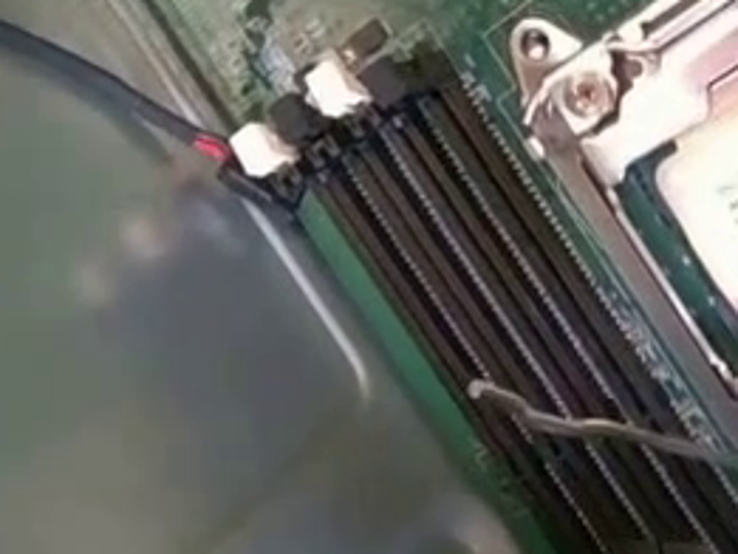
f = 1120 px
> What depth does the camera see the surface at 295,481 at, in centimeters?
Approx. 20.0 centimeters
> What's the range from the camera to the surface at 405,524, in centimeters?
Approx. 21.7 centimeters
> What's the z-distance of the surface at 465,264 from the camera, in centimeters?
Approx. 21.4 centimeters
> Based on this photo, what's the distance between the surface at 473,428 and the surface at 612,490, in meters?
Approx. 0.030 meters
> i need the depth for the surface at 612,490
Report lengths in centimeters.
Approx. 21.6 centimeters
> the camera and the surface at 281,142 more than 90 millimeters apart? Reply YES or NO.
YES
